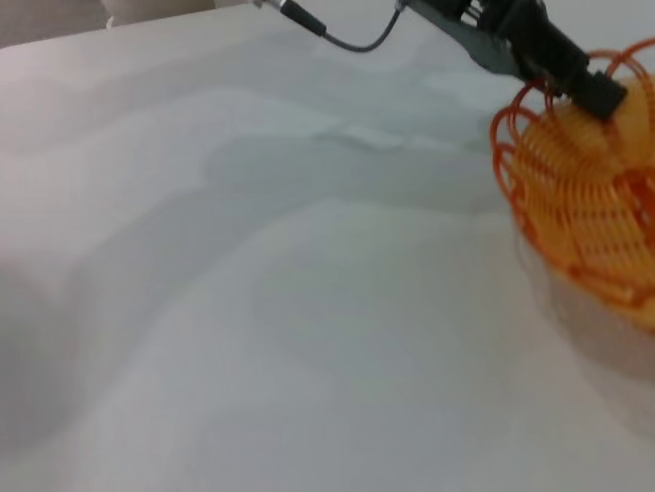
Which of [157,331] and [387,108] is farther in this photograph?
[387,108]

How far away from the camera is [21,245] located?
44.8cm

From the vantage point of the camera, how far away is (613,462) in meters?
0.29

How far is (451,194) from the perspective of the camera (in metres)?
0.44

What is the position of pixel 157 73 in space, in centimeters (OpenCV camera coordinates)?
(-12.9, -13.1, 61.7)

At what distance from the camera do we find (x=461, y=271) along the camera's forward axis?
38.4cm

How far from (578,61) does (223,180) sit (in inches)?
8.35

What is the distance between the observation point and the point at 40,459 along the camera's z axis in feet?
1.06

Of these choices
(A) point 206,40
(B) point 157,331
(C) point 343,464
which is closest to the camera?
(C) point 343,464

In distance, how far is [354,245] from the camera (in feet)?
1.35

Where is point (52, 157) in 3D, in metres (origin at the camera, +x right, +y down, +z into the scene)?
(-0.176, -0.057, 0.526)

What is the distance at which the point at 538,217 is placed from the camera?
36.2 cm

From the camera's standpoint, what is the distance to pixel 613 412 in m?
0.31

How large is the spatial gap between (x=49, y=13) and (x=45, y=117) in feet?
7.94

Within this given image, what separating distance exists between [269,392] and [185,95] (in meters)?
0.31

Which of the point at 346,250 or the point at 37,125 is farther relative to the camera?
the point at 37,125

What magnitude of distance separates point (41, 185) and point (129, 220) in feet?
0.26

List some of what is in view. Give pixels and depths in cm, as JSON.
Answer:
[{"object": "basket", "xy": [649, 213], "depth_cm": 37.2}]
